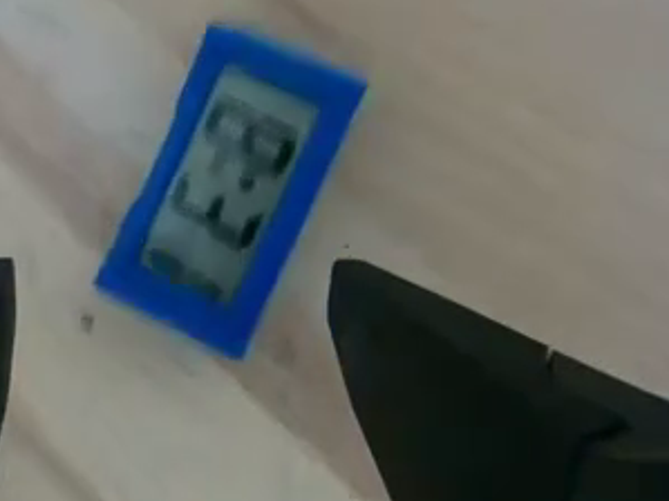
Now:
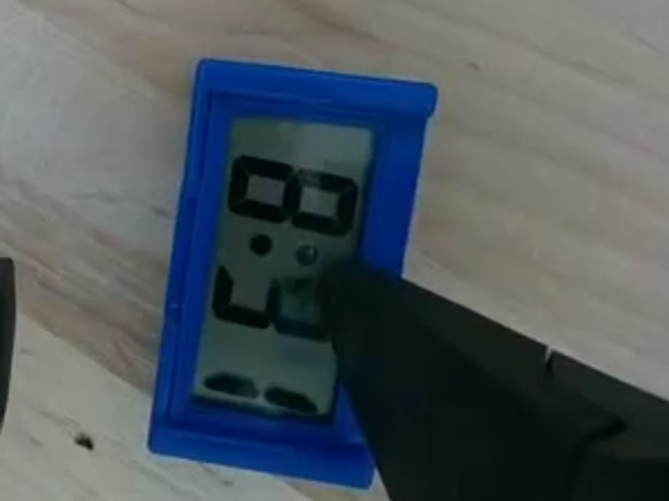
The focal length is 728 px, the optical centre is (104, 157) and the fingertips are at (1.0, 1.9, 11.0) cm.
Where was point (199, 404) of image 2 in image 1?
[138, 268]
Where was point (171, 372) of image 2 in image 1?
[124, 243]
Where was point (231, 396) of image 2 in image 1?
[163, 269]
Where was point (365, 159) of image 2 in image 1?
[307, 127]
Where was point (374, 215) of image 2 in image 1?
[302, 167]
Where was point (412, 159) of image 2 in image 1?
[339, 133]
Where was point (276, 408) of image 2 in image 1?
[193, 284]
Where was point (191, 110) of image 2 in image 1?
[192, 63]
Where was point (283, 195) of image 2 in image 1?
[241, 137]
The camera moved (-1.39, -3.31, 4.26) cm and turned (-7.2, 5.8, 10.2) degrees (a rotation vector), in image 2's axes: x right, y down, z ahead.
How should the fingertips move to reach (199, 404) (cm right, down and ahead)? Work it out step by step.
In image 1: (138, 268)
Lens distortion: small
With the camera's turn undone = (138, 268) rotated by (7.2, -5.8, -10.2) degrees = (75, 175)
Shift in y = 175 − 404 = -229 px
Pixels from centre = 175 − 157 = 18 px
Depth = (focal length × move down − pixels from centre × move ahead) ÷ shift = (728 × (-3.31) − 18 × 4.26) ÷ (-229) = (-2409.68 − 76.68) ÷ (-229) = -2486.36 ÷ (-229) = 10.9 cm
Right of the camera = (x − centre x) × depth ÷ focal length = (199 − 104) × 10.9 ÷ 728 = 1.4 cm
Down from the camera = (y − centre y) × depth ÷ focal length = (404 − 157) × 10.9 ÷ 728 = 3.7 cm
Offset = (right, down, depth) − fingertips = (1.4, 3.7, 10.9) − (1.0, 1.9, 11.0) = (0.4, 1.8, -0.1) cm
Between the fingers? maybe
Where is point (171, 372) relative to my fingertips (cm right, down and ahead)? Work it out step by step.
In image 1: (124, 243)
Lens distortion: small
With the camera's turn undone = (124, 243) rotated by (7.2, -5.8, -10.2) degrees = (57, 153)
Shift in y = 153 − 372 = -219 px
Pixels from centre = 153 − 157 = -4 px
Depth = (focal length × move down − pixels from centre × move ahead) ÷ shift = (728 × (-3.31) − (-4) × 4.26) ÷ (-219) = (-2409.68 − (-17.04)) ÷ (-219) = -2392.64 ÷ (-219) = 10.9 cm
Right of the camera = (x − centre x) × depth ÷ focal length = (171 − 104) × 10.9 ÷ 728 = 1.0 cm
Down from the camera = (y − centre y) × depth ÷ focal length = (372 − 157) × 10.9 ÷ 728 = 3.2 cm
Offset = (right, down, depth) − fingertips = (1.0, 3.2, 10.9) − (1.0, 1.9, 11.0) = (0.0, 1.3, -0.1) cm
Between the fingers? maybe
